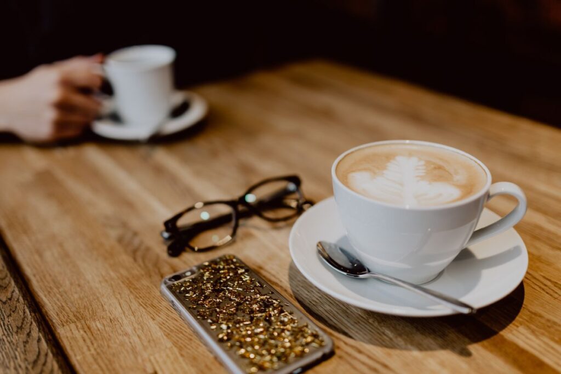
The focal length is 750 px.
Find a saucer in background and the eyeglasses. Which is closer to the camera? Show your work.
Saucer in background: at (171, 125), depth ≈ 82.2 cm
Eyeglasses: at (229, 214), depth ≈ 64.2 cm
Depths: 64.2 < 82.2
Closer: eyeglasses
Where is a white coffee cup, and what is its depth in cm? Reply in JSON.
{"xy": [418, 226], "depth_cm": 48.3}
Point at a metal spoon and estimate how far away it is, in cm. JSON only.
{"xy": [362, 272], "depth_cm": 52.1}
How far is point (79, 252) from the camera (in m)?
0.61
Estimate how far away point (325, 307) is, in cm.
52.7
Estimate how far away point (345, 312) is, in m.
0.52
